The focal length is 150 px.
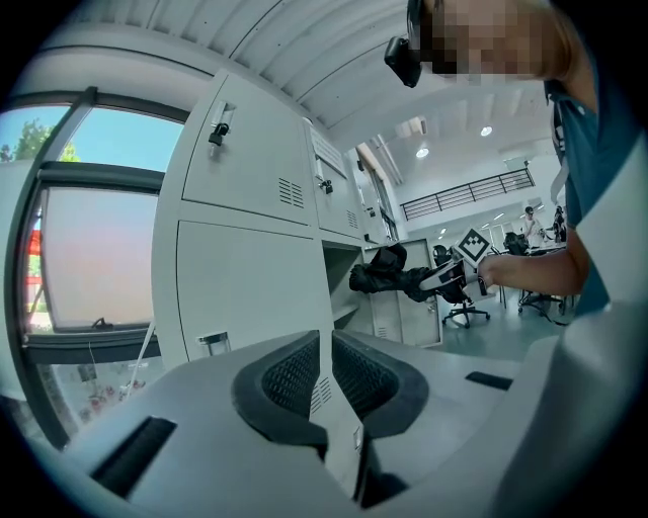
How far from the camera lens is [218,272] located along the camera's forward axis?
0.607ft

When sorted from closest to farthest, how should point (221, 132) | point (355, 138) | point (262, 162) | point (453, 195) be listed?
point (221, 132)
point (262, 162)
point (355, 138)
point (453, 195)

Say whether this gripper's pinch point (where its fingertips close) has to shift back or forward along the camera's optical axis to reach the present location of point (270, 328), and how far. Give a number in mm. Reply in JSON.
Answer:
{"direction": "forward", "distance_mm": 119}

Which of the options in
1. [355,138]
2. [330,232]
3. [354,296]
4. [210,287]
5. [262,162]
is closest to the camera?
[210,287]

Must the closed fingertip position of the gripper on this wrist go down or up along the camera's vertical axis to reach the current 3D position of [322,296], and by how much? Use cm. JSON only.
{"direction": "down", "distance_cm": 3.8}

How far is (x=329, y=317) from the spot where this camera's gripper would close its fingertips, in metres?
0.256

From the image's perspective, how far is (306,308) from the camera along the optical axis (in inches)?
11.81

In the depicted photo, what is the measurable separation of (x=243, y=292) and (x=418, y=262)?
1.895 ft

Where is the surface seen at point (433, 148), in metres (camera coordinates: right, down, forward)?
(4.231, -4.262, 4.429)

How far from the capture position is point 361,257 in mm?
591

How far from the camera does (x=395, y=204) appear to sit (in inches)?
215.12

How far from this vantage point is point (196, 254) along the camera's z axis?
0.166m

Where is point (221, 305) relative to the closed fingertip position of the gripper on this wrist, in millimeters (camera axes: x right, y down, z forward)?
(-148, 11, 69)

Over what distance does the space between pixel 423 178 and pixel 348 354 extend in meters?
6.921

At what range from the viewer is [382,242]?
0.808m

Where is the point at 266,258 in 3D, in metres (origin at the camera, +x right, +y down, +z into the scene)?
(-0.099, 0.002, 0.252)

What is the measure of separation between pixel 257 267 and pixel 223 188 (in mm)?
141

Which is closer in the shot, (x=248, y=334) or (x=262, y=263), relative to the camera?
(x=248, y=334)

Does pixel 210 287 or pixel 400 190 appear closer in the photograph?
pixel 210 287

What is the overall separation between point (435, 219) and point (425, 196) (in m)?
0.937

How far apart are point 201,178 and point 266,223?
0.130m

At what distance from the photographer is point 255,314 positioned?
0.215 meters

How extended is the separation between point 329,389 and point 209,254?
375 mm

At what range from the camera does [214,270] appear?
18.1 centimetres

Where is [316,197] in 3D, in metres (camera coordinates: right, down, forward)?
(-0.023, -0.166, 0.406)

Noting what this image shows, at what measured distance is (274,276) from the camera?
0.258 m

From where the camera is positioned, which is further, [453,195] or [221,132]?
[453,195]
